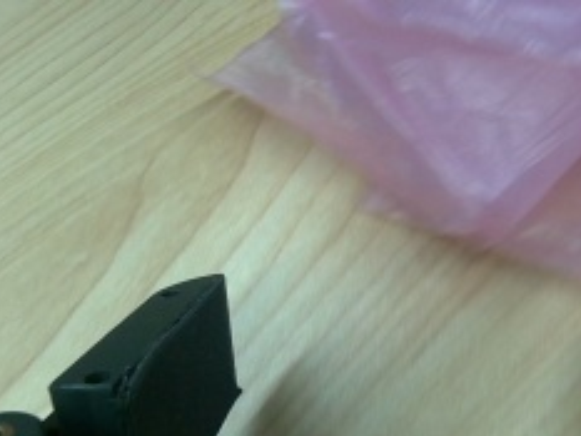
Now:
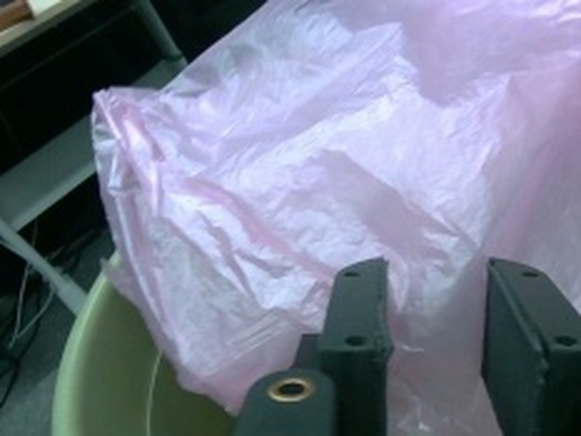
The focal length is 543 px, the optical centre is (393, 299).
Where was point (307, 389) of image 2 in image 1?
on the gripper
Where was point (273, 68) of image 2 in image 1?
out of view
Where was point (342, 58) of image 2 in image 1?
out of view
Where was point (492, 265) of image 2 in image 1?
moved
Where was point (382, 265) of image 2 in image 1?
moved
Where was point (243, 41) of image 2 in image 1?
out of view
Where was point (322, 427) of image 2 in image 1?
on the gripper
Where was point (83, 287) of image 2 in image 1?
out of view
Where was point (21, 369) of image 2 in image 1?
out of view
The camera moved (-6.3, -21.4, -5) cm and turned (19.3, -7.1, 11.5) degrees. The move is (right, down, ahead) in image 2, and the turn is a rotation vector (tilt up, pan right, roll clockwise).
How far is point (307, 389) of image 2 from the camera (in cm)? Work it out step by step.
In image 1: it moves with the camera, so can't triangulate
Depth by eye ≈ 7.4 cm
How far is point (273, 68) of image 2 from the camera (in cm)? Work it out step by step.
In image 1: out of view, so can't triangulate
Depth by eye ≈ 17.5 cm
